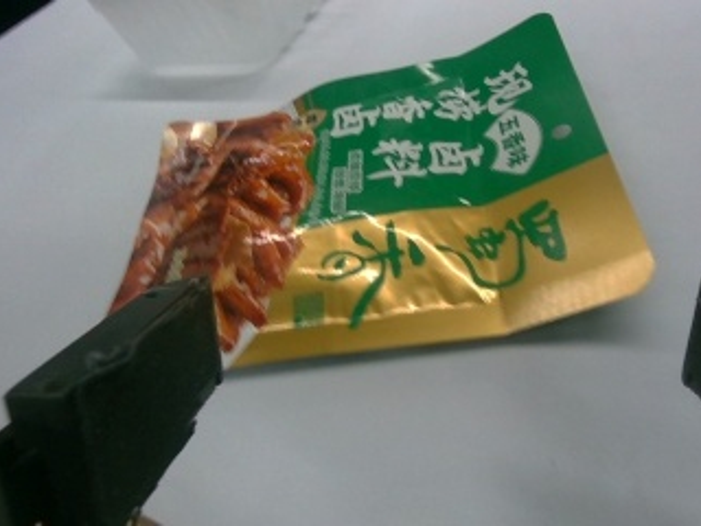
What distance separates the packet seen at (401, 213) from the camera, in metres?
The packet seen at (401, 213) sits about 0.204 metres away.
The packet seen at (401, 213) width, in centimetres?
22.2 centimetres
